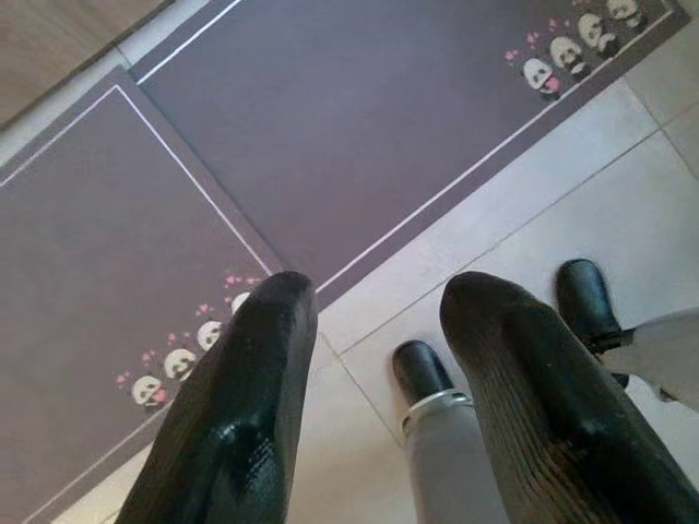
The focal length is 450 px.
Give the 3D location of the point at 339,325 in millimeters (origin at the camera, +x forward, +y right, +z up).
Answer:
(656, -18, -97)

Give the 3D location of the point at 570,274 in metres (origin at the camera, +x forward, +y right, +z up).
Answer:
(0.634, 0.314, -0.020)

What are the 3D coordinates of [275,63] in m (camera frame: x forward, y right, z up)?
(0.652, -0.111, 0.289)

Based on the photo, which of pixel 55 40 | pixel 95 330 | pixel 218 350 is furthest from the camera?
pixel 95 330

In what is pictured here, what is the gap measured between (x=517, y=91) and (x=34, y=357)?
82.0cm

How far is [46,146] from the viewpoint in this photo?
662mm

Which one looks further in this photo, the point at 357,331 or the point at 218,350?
the point at 357,331

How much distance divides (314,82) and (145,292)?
1.301 ft

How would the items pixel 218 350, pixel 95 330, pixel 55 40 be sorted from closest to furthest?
1. pixel 218 350
2. pixel 55 40
3. pixel 95 330

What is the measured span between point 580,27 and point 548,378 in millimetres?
740

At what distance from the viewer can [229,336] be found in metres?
0.069

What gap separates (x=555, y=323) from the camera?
0.071 meters

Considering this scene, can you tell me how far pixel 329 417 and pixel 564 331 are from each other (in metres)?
0.630

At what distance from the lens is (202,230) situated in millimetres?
651

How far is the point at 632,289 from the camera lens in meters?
0.645

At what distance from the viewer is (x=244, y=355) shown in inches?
2.51

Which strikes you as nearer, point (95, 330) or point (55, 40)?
point (55, 40)

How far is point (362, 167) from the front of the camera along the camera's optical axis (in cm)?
65.0

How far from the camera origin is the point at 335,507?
0.655 metres

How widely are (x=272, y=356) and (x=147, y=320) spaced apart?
2.181 ft

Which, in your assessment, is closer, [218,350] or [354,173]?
[218,350]

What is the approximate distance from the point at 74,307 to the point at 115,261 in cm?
9.4

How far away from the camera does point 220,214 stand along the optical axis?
651 mm
